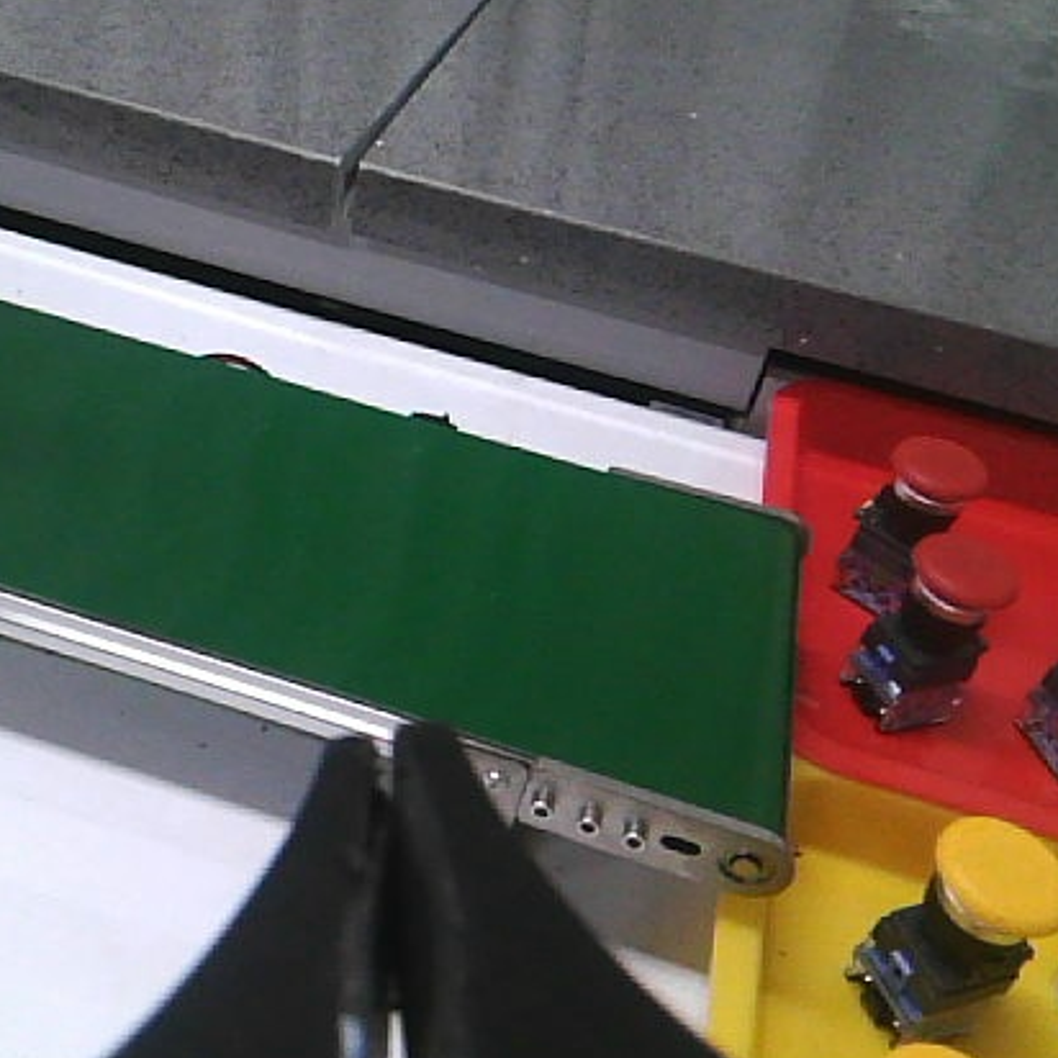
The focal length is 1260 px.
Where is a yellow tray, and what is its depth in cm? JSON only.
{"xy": [789, 1020], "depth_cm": 40.2}
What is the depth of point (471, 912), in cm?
8.1
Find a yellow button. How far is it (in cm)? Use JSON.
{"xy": [1007, 884], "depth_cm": 35.8}
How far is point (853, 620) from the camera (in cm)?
54.5
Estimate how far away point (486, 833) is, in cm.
9.2
